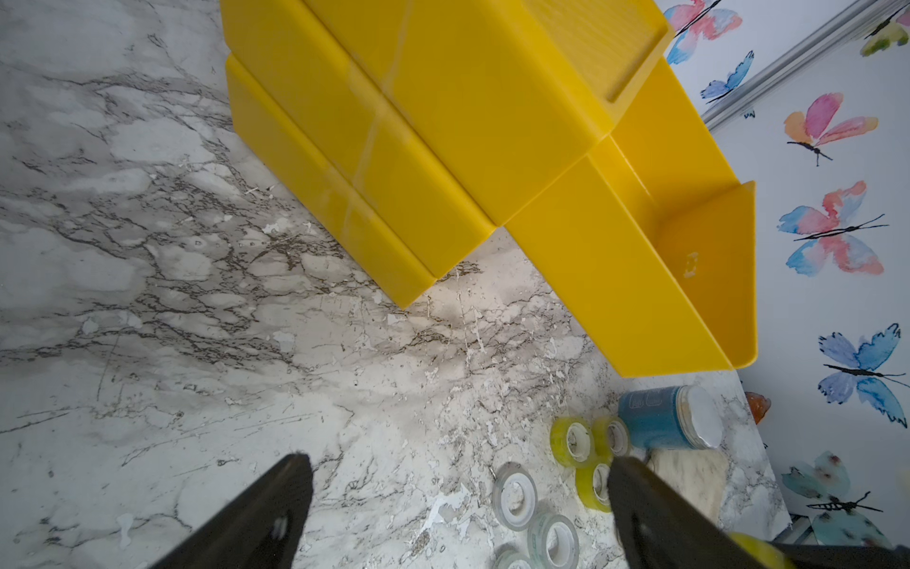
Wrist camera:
- is the gripper right of the blue tin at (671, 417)
Yes or no?
- no
- how much sideways and how much vertical for the gripper to target the yellow drawer at (263, 125)
No need to be exact.
- left by 14cm / up by 8cm
- Left or right: where is the yellow-green tape roll at (570, 433) relative to the jaws?
- right
- If the gripper moves 10cm in the direction it points, is it still short of the yellow-green tape roll at (570, 433), or not? Yes or no?
- yes
- Tell me how much farther the gripper must advance to line up with the yellow drawer at (263, 125). No need to be exact.
- ~20cm
